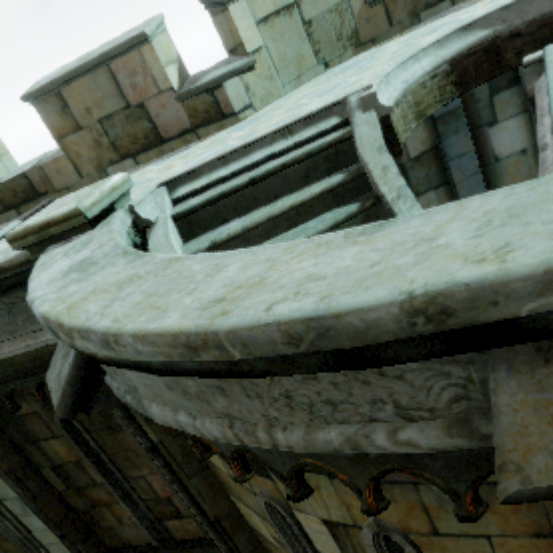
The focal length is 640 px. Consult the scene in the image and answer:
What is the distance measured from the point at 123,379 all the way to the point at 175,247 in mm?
2468

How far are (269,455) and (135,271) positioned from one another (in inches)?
56.9

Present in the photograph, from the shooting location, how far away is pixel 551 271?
1974mm

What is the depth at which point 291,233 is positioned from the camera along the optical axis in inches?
258

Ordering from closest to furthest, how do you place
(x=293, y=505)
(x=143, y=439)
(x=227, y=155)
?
1. (x=293, y=505)
2. (x=143, y=439)
3. (x=227, y=155)

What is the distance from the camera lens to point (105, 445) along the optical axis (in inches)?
327

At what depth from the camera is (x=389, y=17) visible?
1041 centimetres

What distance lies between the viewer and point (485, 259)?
220cm

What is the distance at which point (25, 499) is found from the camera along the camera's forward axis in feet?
28.3

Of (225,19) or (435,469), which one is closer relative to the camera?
(435,469)

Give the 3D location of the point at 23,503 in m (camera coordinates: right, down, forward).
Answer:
(-3.47, 3.15, 8.74)

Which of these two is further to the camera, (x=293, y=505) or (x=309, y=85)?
(x=309, y=85)

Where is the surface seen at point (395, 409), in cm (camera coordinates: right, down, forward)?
(52, 58, 268)

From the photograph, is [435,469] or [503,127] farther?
[503,127]

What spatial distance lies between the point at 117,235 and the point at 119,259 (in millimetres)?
955

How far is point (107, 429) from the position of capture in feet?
26.7

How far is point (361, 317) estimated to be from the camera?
2.32 metres

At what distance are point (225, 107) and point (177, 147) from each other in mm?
991

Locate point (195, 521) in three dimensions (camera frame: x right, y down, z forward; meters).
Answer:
(-1.13, 3.38, 8.50)

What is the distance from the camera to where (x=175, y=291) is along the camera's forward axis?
11.4 feet

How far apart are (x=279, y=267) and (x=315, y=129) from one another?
4131mm

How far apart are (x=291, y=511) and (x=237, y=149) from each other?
4083 millimetres

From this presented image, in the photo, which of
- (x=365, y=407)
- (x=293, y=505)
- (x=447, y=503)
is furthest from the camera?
(x=293, y=505)
